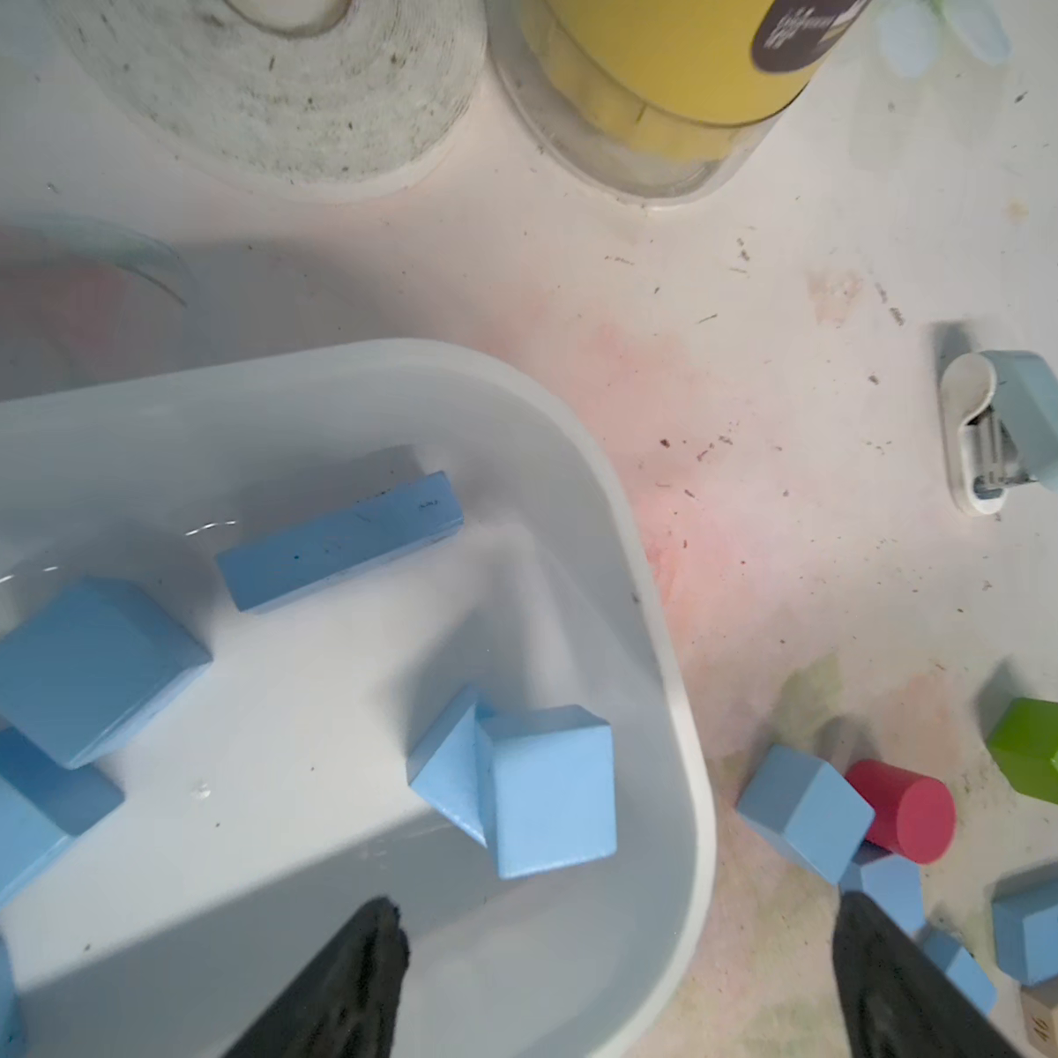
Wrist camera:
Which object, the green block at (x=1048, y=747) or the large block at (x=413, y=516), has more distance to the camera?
green block

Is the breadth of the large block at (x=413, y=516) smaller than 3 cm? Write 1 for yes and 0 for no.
1

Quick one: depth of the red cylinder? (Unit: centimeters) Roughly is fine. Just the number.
22

